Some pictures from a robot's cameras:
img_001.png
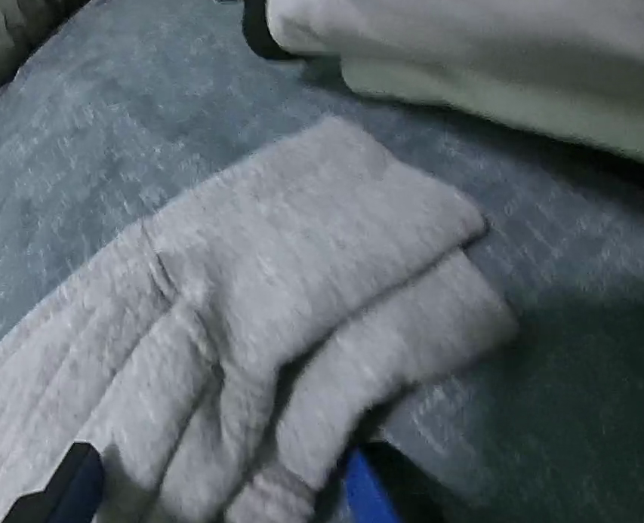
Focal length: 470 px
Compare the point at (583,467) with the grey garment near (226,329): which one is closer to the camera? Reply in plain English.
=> The nearer one is the point at (583,467).
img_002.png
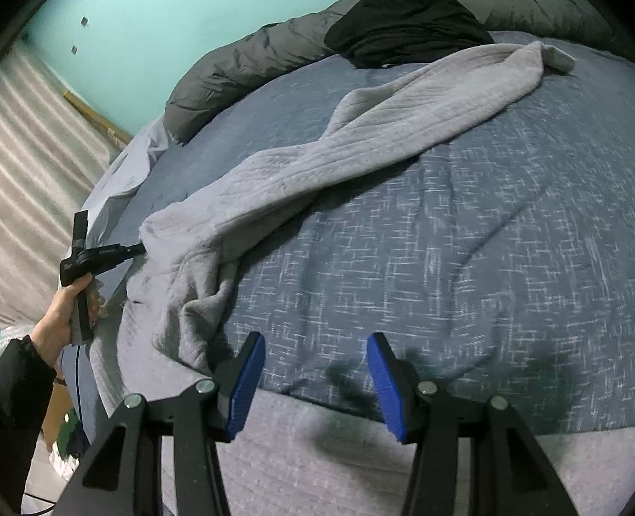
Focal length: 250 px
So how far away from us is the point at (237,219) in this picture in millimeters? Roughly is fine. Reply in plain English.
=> Estimated at 214 mm.
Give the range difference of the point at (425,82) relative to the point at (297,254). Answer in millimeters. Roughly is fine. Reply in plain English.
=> The point at (425,82) is 41 mm farther back.
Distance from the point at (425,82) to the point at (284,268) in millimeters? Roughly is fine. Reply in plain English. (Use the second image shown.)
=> About 310 mm apart.
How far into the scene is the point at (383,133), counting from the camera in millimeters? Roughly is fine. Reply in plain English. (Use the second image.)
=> Somewhere near 220 mm.
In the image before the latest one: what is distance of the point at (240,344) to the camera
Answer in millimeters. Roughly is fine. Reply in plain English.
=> 114 mm from the camera.
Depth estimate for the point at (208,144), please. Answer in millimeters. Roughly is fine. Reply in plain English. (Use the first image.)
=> About 211 mm from the camera.
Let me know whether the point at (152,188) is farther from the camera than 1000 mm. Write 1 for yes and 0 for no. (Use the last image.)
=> 0
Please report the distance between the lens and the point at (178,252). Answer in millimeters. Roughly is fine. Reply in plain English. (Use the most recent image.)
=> Its depth is about 257 mm.
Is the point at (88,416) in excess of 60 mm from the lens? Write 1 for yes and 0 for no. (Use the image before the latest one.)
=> 1
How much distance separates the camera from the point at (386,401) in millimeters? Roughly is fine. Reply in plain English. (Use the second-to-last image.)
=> The depth is 115 mm.
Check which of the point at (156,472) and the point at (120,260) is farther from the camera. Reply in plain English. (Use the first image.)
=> The point at (120,260) is further.
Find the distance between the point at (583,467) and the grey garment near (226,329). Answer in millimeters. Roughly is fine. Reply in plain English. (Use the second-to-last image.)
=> approx 96 mm
